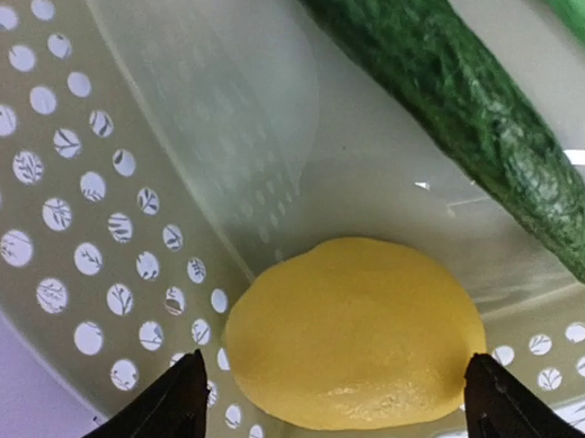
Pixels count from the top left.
If a printer prints this photo starting from its bottom edge, which of the lemon or the dark green cucumber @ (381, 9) gets printed first?
[A] the lemon [B] the dark green cucumber
Answer: A
To centre the dark green cucumber in a zoomed-in view, which direction should the view window pan, left or right?
[A] left [B] right
Answer: B
Sorting by position in the frame with the highest in the image listed first, which of the lemon or the dark green cucumber comes first?
[A] the dark green cucumber [B] the lemon
Answer: A
